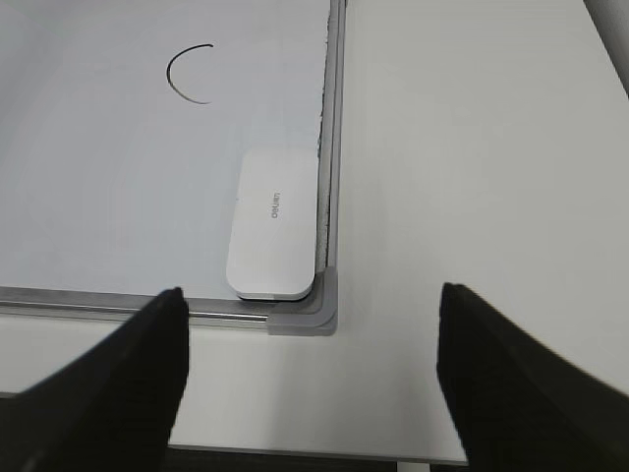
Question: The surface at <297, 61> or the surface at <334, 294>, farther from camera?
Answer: surface at <297, 61>

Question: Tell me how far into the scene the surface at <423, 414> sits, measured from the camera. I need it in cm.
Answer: 31.2

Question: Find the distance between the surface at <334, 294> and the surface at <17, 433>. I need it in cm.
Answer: 28.5

